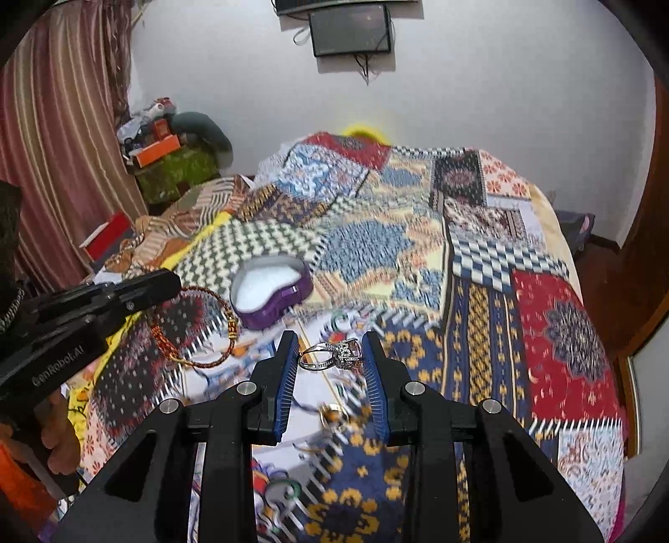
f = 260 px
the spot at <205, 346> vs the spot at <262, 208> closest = the spot at <205, 346>
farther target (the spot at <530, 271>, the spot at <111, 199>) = the spot at <111, 199>
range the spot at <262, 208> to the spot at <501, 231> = 20 in
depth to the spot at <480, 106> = 38 in
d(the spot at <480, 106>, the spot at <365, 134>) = 27 in
